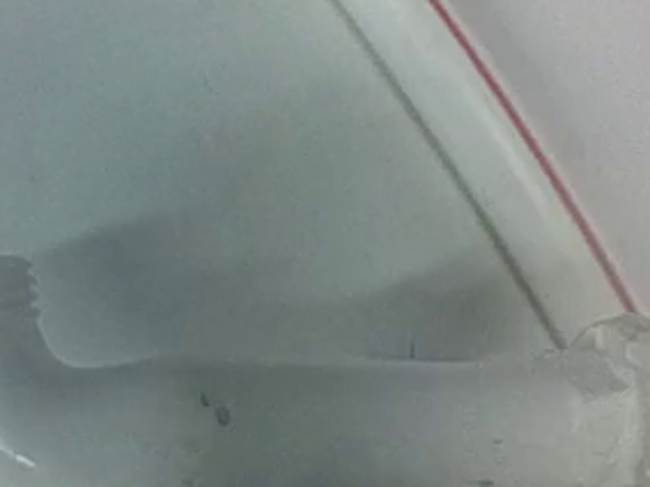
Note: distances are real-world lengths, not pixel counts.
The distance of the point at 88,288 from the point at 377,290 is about seven centimetres.
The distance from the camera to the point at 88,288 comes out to seventeen centimetres.
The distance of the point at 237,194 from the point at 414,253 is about five centimetres.
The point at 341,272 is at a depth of nineteen centimetres.
